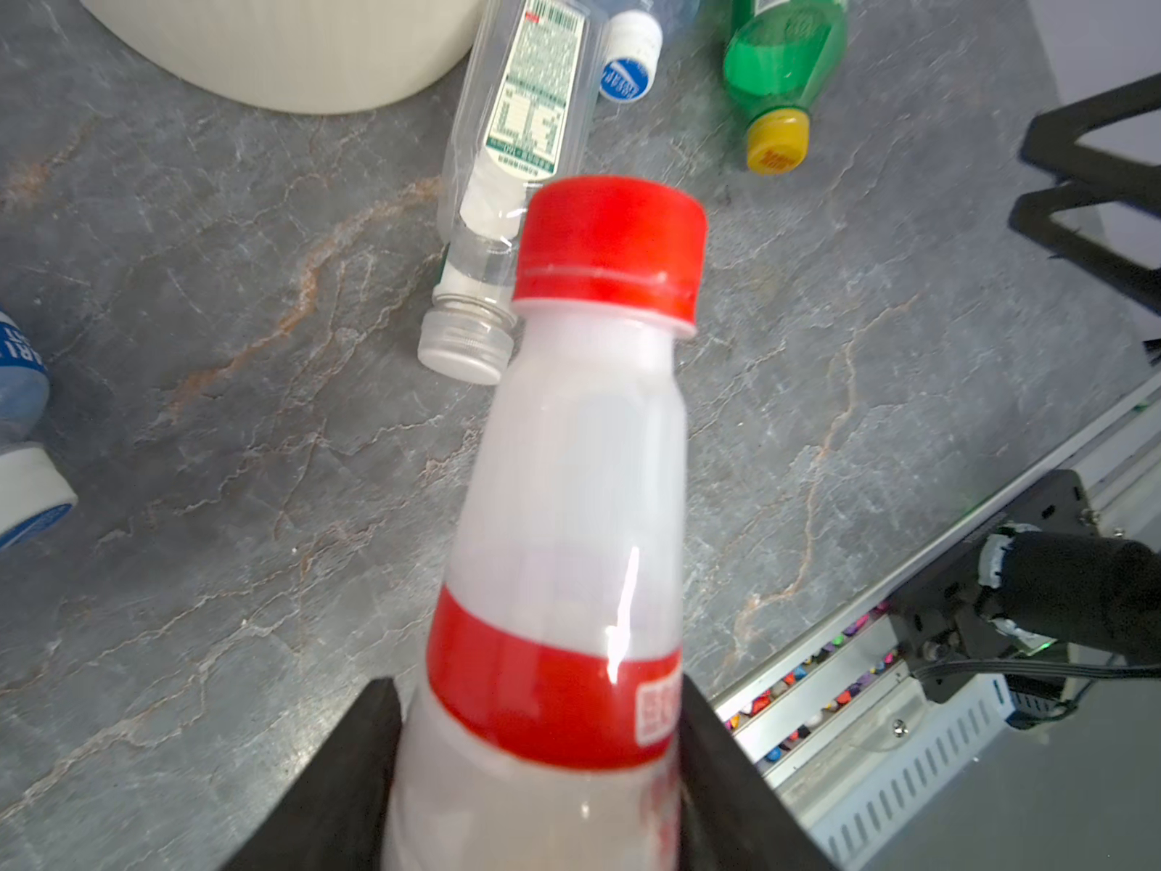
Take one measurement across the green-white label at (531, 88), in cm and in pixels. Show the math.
Actual size ≈ 3.0 cm
Opposite edges: (501, 82), (570, 96)
Size in the image = √((570 - 501)² + (96 - 82)²) = 70 px
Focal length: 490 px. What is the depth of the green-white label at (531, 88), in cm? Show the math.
Depth = focal length · actual size / size in the image = 490 · 3.0 / 70 = 21.0 cm
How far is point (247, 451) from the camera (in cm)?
21.8
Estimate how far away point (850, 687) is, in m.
0.307
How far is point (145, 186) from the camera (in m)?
0.214
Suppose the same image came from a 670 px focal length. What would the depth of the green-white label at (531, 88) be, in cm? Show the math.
Depth = focal length · actual size / size in the image = 670 · 3.0 / 70 = 28.7 cm
